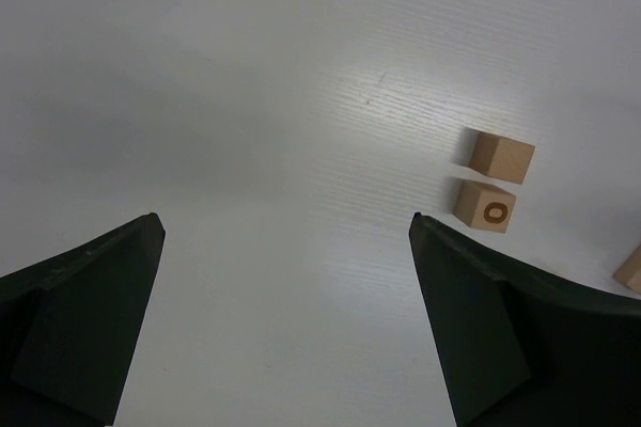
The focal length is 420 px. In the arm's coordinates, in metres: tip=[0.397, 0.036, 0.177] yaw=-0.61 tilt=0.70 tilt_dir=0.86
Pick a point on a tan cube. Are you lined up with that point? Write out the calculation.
Tan cube: at (485, 205)
Where the gripper would land, going straight down: (274, 156)
Offset right in the image: about 0.153 m
Offset up in the image: about -0.035 m
Image right, in the arm's axes = (cos(yaw), sin(yaw)) = (cos(-0.61), sin(-0.61)) = (0.820, -0.573)
Image up, in the arm's axes = (-sin(yaw), cos(yaw)) = (0.573, 0.820)
Move = offset right * image right + offset up * image up = 0.153 * (0.820, -0.573) + (-0.035) * (0.573, 0.820) = (0.105, -0.116) m
Goal = tip + move = (0.397, 0.036) + (0.105, -0.116) = (0.502, -0.080) m
Distance to move = sqrt(0.105^2 + (-0.116)^2) = 0.156 m
Lined up (within 0.02 m)? 0.156 >= 0.02, so no
